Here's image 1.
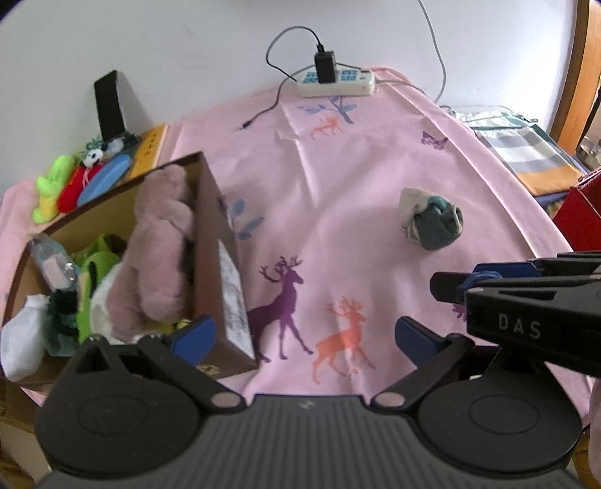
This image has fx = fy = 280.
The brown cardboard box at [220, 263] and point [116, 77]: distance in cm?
57.0
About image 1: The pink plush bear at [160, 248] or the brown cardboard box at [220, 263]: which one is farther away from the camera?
brown cardboard box
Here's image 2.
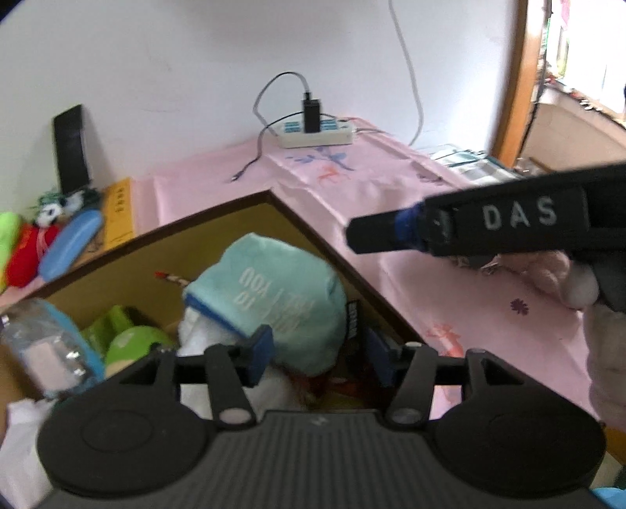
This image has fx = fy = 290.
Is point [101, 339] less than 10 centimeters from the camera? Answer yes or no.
no
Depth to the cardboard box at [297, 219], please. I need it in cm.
22.5
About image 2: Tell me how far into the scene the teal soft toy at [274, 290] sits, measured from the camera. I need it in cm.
18.7
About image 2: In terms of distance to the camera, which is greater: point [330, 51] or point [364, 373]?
point [330, 51]
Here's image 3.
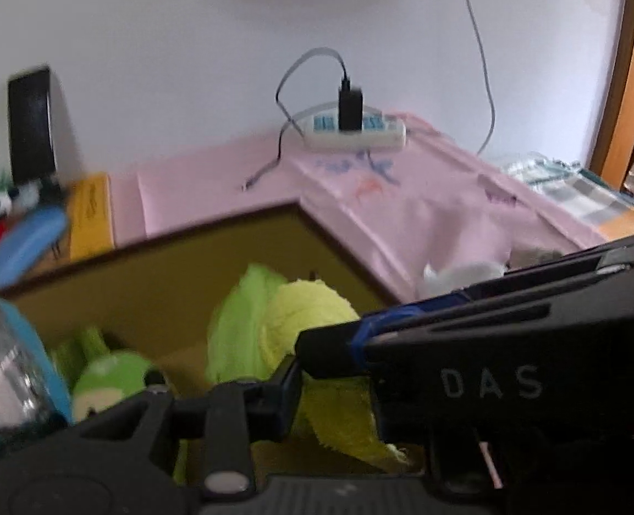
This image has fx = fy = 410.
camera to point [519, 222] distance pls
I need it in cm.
47.5
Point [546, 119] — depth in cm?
103.3
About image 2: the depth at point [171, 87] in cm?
44.2
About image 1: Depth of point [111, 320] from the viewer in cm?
17.3
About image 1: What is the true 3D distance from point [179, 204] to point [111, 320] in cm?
11.1
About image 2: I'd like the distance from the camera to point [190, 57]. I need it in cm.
42.3
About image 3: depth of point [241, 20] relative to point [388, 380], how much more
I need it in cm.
48.4
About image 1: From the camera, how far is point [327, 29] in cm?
50.1
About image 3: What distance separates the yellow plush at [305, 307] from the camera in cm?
15.8
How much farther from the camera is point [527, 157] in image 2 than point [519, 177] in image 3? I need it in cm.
119.7
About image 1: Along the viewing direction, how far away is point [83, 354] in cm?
6.8
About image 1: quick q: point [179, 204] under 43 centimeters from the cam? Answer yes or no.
yes
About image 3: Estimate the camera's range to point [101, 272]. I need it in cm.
25.2
